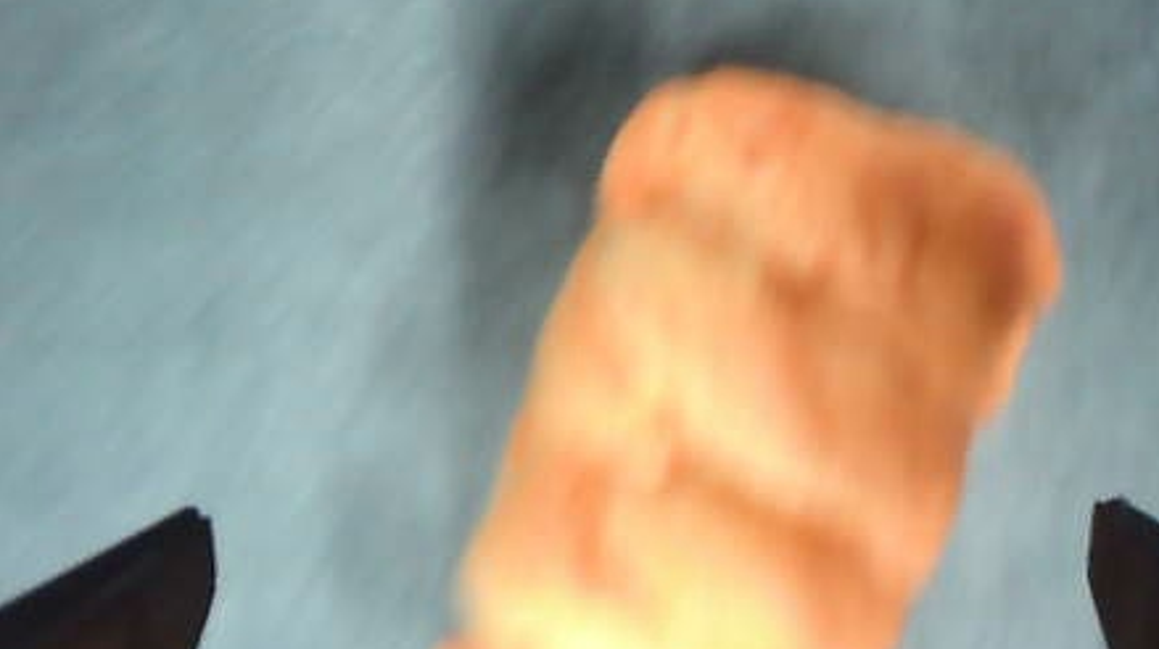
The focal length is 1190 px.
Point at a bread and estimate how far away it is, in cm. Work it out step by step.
Location: (806, 288)
Endpoints: (511, 438), (919, 590)
Size in the image = sqrt((919 - 511)**2 + (590 - 438)**2) = 435 px
True size ~ 5.0 cm
Depth = focal length * true size / size in the image = 1190 * 5.0 / 435 = 13.7 cm
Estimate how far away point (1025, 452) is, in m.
0.170
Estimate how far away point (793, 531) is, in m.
0.122
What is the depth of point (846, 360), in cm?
12.4
